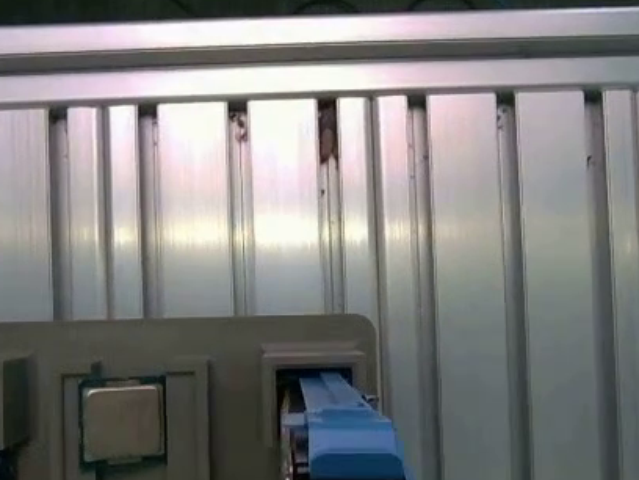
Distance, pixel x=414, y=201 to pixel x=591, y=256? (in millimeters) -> 83 millimeters.
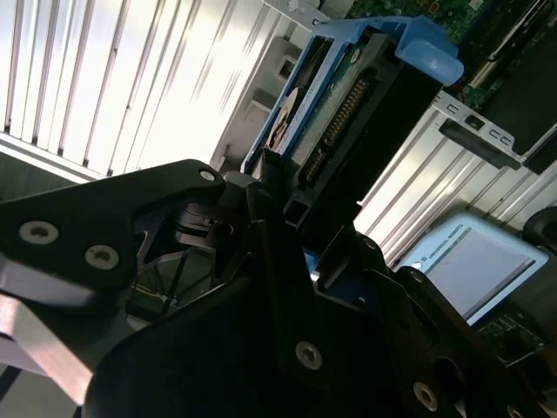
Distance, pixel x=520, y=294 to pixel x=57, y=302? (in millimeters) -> 2276 millimeters.
